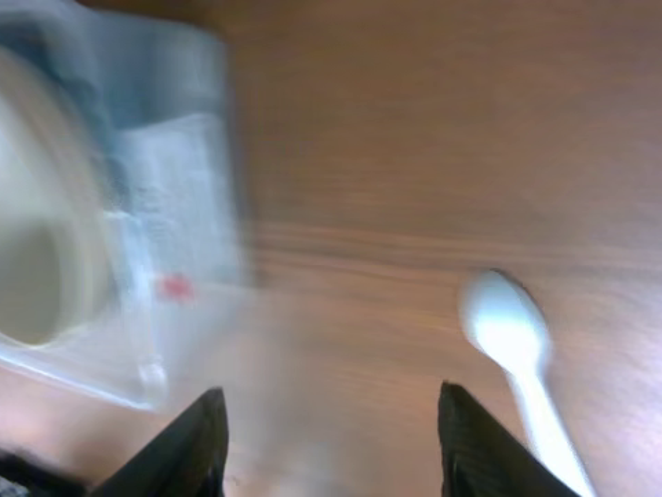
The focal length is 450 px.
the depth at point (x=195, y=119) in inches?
8.2
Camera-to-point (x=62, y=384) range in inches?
18.0
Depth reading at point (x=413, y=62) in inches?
8.1
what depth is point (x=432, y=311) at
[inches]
9.8
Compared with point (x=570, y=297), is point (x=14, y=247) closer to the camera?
No.
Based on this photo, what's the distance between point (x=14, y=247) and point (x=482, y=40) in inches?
12.3
